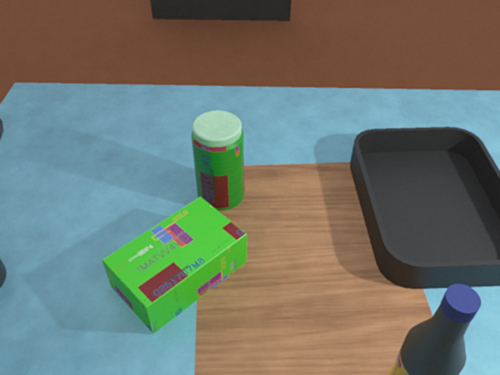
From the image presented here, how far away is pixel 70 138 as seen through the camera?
0.956m

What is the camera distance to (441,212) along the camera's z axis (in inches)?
32.01

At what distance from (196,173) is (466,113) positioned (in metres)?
0.592

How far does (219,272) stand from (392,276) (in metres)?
0.249

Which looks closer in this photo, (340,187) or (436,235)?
(436,235)

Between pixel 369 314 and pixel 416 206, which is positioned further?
pixel 416 206

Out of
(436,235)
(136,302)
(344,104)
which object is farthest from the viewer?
(344,104)

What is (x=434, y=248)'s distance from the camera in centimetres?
76.1

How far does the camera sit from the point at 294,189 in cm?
85.6

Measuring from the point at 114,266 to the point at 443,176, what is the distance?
1.908ft

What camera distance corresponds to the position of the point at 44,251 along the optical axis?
761 mm

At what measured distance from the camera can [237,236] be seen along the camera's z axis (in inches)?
27.41

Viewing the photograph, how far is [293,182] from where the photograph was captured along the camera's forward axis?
0.869m

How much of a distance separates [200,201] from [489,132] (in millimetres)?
605

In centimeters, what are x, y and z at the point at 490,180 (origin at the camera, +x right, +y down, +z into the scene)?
(40.4, -1.1, 82.8)

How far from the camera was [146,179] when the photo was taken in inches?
34.46

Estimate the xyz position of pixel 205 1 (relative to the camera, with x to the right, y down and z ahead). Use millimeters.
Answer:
(-262, -1080, 2869)
